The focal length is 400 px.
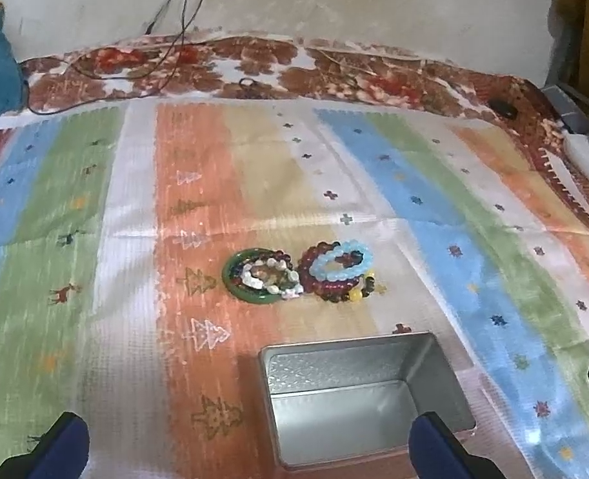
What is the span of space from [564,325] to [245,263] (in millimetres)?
423

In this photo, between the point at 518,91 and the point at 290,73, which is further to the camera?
the point at 518,91

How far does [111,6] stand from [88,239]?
2.680 ft

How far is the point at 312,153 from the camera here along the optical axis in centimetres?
63.7

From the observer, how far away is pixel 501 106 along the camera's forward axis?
104.3 cm

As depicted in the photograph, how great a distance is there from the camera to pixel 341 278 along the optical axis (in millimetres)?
401

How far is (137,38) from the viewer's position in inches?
36.41

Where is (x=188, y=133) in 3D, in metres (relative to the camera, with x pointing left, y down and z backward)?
(0.171, -0.181, -0.634)

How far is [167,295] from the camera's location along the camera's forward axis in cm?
36.7

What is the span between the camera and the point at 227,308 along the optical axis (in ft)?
1.22

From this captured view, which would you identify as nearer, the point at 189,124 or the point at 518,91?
the point at 189,124

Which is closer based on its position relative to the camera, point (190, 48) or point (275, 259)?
point (275, 259)

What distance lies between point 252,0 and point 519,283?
3.081 feet

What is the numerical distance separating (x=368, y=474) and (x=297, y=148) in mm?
517

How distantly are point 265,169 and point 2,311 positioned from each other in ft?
1.31

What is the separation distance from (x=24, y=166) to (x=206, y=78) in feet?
1.55

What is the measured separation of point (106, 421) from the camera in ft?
0.82

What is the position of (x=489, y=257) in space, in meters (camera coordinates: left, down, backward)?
(-0.275, 0.016, -0.510)

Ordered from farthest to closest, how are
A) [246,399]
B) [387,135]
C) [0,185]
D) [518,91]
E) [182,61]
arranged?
[518,91], [182,61], [387,135], [0,185], [246,399]

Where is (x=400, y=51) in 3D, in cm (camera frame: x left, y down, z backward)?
(-33.6, -58.7, -110.1)

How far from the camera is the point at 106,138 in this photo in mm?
598

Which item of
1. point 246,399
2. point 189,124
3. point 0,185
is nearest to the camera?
point 246,399

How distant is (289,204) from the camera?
51.4 cm
